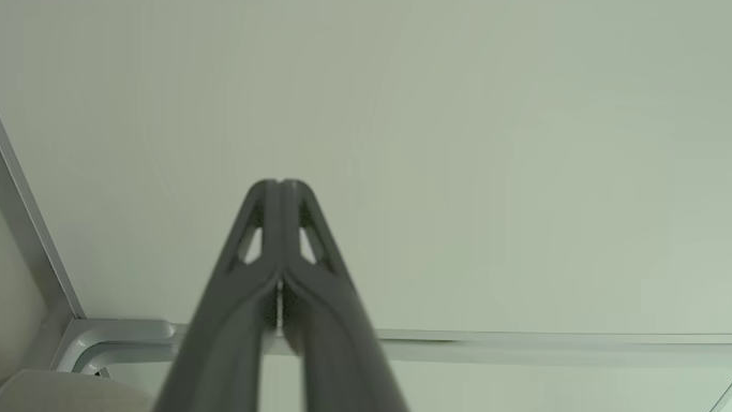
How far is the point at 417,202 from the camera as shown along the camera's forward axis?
710 millimetres

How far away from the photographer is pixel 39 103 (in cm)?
58.0

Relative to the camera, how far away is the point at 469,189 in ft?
2.288

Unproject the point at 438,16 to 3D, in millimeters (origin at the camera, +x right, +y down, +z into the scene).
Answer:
(76, -199, 551)

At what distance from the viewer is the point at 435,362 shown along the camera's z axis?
36.22 inches

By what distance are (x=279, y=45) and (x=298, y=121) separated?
10.0 cm

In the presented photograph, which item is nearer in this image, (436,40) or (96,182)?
(436,40)

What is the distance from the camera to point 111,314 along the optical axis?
0.834 m

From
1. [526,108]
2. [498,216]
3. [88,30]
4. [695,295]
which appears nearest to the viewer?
[88,30]

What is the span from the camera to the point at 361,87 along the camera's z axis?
60.1 centimetres

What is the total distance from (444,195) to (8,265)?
660 mm

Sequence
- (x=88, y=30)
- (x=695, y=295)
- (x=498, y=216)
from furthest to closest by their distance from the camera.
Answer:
(x=695, y=295)
(x=498, y=216)
(x=88, y=30)

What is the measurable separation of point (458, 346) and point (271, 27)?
0.592 m

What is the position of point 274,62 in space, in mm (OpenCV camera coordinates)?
(-101, -164, 576)

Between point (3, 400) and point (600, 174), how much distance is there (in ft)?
2.598

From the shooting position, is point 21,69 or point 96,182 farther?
point 96,182

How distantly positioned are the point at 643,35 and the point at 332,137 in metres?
0.341

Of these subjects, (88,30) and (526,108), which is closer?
(88,30)

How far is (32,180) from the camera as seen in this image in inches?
25.71

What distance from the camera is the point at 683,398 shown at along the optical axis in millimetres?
983

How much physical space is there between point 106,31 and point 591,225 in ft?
2.139

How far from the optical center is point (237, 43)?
0.557m

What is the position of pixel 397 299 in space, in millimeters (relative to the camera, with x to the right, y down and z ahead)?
(46, 141, 828)
